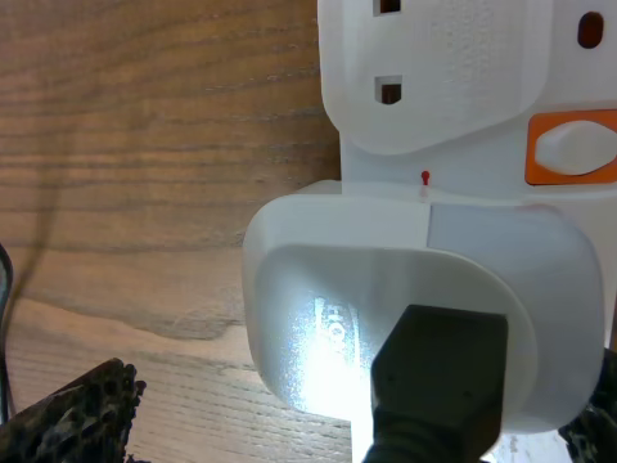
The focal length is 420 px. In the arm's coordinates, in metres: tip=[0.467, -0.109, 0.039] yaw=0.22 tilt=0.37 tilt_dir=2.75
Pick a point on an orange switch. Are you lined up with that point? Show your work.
Orange switch: at (576, 144)
Spot straight below the gripper: (324, 382)
Error right in the picture ~ 0.049 m
Error up in the picture ~ 0.054 m
Picture right, in the arm's axes = (cos(yaw), sin(yaw)) = (cos(0.22), sin(0.22)) = (0.976, 0.218)
Picture up, in the arm's axes = (-sin(yaw), cos(yaw)) = (-0.218, 0.976)
Move = error right * picture right + error up * picture up = 0.049 * (0.976, 0.218) + 0.054 * (-0.218, 0.976) = (0.036, 0.063) m
Target = tip + move = (0.467, -0.109) + (0.036, 0.063) = (0.503, -0.046) m
Distance to move = sqrt(0.036**2 + 0.063**2) = 0.073 m
Lined up (within 0.02 m)? 0.073 >= 0.02, so no
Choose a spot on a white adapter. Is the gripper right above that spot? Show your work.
White adapter: at (419, 273)
Spot straight below the gripper: (324, 382)
Error right in the picture ~ 0.021 m
Error up in the picture ~ 0.033 m
Picture right, in the arm's axes = (cos(yaw), sin(yaw)) = (cos(0.22), sin(0.22)) = (0.976, 0.218)
Picture up, in the arm's axes = (-sin(yaw), cos(yaw)) = (-0.218, 0.976)
Move = error right * picture right + error up * picture up = 0.021 * (0.976, 0.218) + 0.033 * (-0.218, 0.976) = (0.013, 0.037) m
Target = tip + move = (0.467, -0.109) + (0.013, 0.037) = (0.480, -0.072) m
Distance to move = sqrt(0.013**2 + 0.037**2) = 0.039 m
Lined up (within 0.02 m)? 0.039 >= 0.02, so no
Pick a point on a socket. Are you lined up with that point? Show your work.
Socket: at (483, 77)
Spot straight below the gripper: (324, 382)
Error right in the picture ~ 0.029 m
Error up in the picture ~ 0.066 m
Picture right, in the arm's axes = (cos(yaw), sin(yaw)) = (cos(0.22), sin(0.22)) = (0.976, 0.218)
Picture up, in the arm's axes = (-sin(yaw), cos(yaw)) = (-0.218, 0.976)
Move = error right * picture right + error up * picture up = 0.029 * (0.976, 0.218) + 0.066 * (-0.218, 0.976) = (0.014, 0.071) m
Target = tip + move = (0.467, -0.109) + (0.014, 0.071) = (0.481, -0.038) m
Distance to move = sqrt(0.014**2 + 0.071**2) = 0.072 m
Lined up (within 0.02 m)? 0.072 >= 0.02, so no
